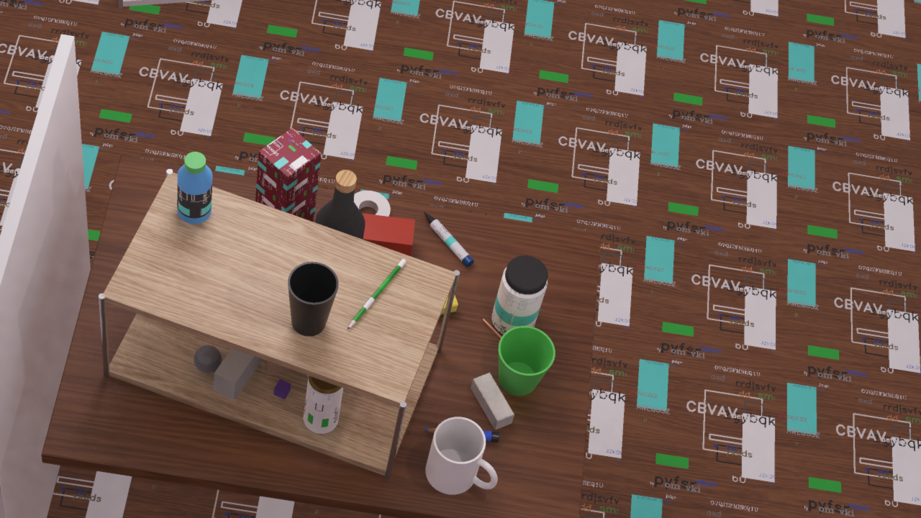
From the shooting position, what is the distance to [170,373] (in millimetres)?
2767

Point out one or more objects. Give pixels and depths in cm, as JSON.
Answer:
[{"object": "ball", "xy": [207, 359], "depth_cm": 274.3}, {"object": "cup", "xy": [311, 296], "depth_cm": 259.0}]

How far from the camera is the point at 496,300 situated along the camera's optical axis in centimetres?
286.0

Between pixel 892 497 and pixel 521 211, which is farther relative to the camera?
pixel 521 211

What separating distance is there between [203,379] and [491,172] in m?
1.212

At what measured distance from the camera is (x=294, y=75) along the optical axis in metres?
3.903

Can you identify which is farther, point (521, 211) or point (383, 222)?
point (521, 211)

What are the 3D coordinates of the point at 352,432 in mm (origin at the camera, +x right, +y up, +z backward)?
(-163, -263, -2752)

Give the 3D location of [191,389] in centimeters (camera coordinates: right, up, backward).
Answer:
(-40.8, -19.8, -275.6)

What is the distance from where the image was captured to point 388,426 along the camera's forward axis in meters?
2.765

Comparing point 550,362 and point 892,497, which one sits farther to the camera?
point 892,497

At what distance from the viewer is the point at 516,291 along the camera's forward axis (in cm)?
279.4

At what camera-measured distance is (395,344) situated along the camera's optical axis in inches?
102.30

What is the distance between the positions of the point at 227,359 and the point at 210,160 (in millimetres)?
1091

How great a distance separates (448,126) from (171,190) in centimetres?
126.7

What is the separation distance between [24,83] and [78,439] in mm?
1313

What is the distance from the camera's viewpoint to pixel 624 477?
347.0cm

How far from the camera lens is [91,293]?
2841mm
